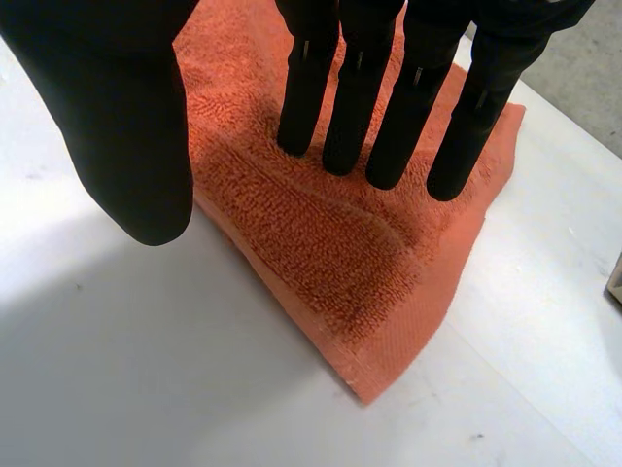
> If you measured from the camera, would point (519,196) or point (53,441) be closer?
Between point (519,196) and point (53,441), the one more in the foreground is point (53,441).
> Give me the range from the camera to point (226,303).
The z-distance from the camera to point (226,303) is 4.8 inches.
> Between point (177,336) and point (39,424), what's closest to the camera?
Of point (177,336) and point (39,424), the camera is closer to point (39,424).
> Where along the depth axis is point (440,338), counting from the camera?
Point (440,338) appears at a camera distance of 6.0 inches.
